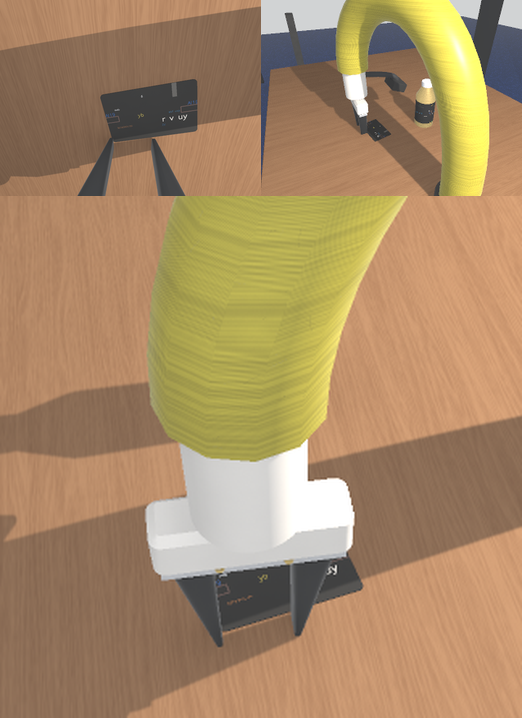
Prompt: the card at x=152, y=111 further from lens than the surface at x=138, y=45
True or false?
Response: true

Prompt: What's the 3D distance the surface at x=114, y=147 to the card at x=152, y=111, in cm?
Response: 5.8 cm

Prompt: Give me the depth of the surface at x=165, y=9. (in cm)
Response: 9.8 cm

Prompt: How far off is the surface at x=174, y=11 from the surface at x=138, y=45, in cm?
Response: 3.4 cm

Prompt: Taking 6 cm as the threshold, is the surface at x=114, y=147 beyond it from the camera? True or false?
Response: true

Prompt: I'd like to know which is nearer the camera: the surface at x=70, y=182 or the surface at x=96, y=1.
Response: the surface at x=96, y=1

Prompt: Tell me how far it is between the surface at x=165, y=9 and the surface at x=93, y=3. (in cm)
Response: 5.2 cm

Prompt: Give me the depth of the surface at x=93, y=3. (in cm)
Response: 9.8 cm

